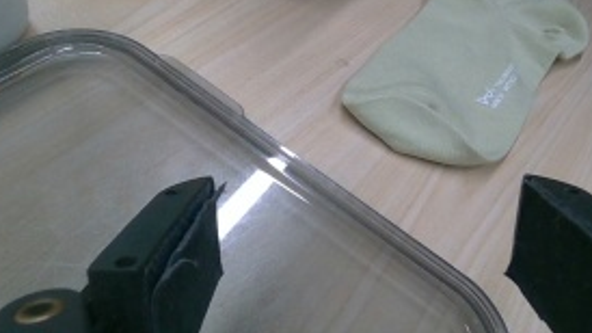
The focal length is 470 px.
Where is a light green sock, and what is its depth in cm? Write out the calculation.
Pixel: (441, 91)
Edge pixels: (411, 24), (529, 112)
Size in the image = √((529 − 411)² + (112 − 24)²) = 147 px
Real size ≈ 7.5 cm
Distance = focal length × real size ÷ size in the image = 470 × 7.5 ÷ 147 = 24.0 cm
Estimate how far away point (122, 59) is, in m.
0.18
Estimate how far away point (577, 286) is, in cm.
7.9
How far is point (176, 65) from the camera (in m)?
0.19
